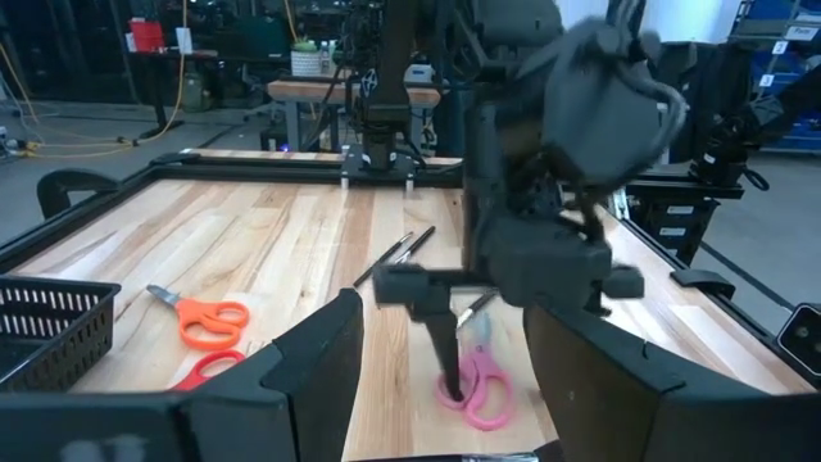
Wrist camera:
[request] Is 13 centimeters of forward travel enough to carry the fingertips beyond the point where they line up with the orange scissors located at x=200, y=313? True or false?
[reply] false
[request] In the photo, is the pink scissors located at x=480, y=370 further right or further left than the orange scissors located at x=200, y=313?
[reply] right
